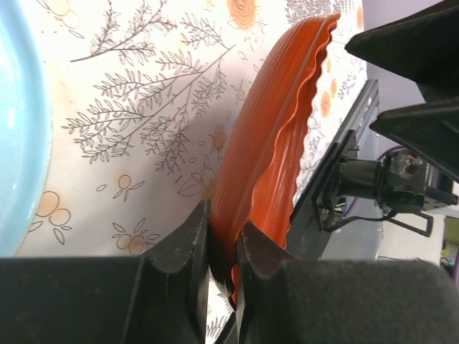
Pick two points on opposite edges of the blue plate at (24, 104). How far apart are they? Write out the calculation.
Physical size ≈ 8.1 cm
Edges: (25, 21), (25, 234)
Apparent size = 234 - 21 = 213 px
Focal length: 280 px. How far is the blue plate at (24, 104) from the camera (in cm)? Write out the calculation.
Distance from the camera = focal length · physical size / apparent size = 280 · 8.1 / 213 = 10.6 cm
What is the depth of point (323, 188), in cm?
41.6
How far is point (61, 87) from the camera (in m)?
0.14
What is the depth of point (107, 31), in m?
0.15
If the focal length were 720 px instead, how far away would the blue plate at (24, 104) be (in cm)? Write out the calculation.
Distance from the camera = focal length · physical size / apparent size = 720 · 8.1 / 213 = 27.4 cm
